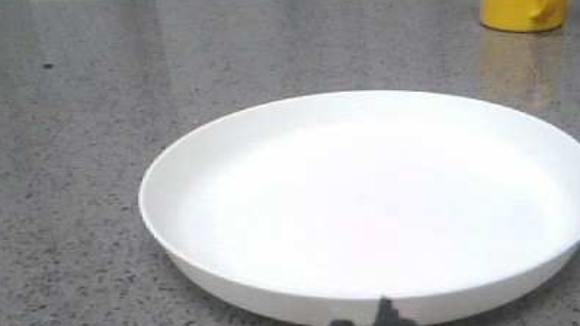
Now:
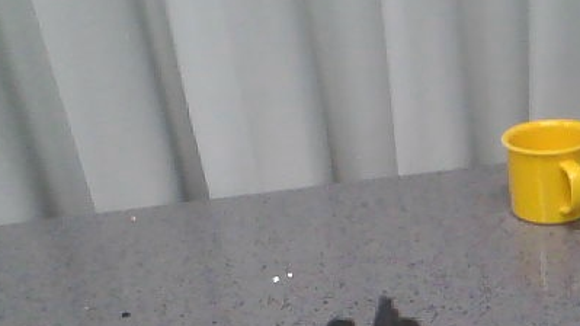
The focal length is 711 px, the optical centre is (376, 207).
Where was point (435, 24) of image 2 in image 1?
out of view
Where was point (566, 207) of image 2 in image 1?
[537, 10]
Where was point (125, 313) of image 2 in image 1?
[48, 67]
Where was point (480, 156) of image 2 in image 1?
out of view
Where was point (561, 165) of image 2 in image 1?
out of view
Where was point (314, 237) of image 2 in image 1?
[266, 29]
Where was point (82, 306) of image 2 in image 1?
[0, 59]
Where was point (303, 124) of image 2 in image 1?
out of view
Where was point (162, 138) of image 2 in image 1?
out of view
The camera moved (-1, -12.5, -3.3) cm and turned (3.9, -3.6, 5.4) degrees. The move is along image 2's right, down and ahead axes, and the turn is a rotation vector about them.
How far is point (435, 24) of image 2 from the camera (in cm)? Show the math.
In image 1: out of view, so can't triangulate
Depth by eye ≈ 67.4 cm
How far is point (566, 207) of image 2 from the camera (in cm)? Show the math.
In image 1: (537, 10)
Lens distortion: small
Corrected for the turn = (537, 10) rotated by (-3.9, 3.6, -5.4) degrees = (564, 42)
Parallax in y = 42 - 207 = -165 px
Pixels from centre = 42 - 207 = -165 px
Depth = (focal length · move down - pixels from centre · move ahead) / parallax = (711 · (-12.5) - (-165) · (-3.3)) / (-165) = (-8887.5 - 544.5) / (-165) = -9432 / (-165) = 57.2 cm
